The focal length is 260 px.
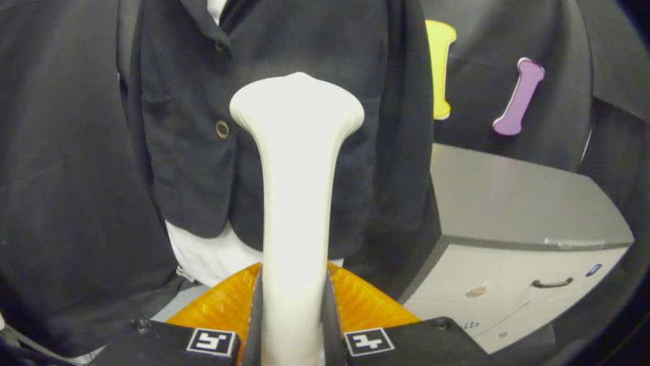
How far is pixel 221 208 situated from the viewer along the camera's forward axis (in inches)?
13.21

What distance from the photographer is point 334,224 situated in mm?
327

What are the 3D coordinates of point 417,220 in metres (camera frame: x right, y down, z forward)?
(0.125, 0.059, 0.328)

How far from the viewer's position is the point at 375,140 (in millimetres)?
292

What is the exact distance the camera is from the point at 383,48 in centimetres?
25.0

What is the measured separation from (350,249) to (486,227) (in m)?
0.186

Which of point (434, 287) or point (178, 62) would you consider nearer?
point (178, 62)

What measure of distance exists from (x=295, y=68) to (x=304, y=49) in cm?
2.8

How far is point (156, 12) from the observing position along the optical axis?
22.8 cm

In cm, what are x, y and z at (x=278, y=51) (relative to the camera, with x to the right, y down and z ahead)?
(-5.0, -17.1, 25.1)

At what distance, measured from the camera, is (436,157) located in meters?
0.438

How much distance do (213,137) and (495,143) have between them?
2.600 feet

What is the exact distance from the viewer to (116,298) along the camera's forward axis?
32.20 inches

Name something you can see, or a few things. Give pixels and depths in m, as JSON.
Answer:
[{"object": "brass button", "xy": [221, 130], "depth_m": 0.298}]

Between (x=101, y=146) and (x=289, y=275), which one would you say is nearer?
(x=289, y=275)

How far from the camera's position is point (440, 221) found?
0.276 m

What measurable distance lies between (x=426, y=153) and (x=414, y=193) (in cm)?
6.0

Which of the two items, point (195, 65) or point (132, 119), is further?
point (132, 119)
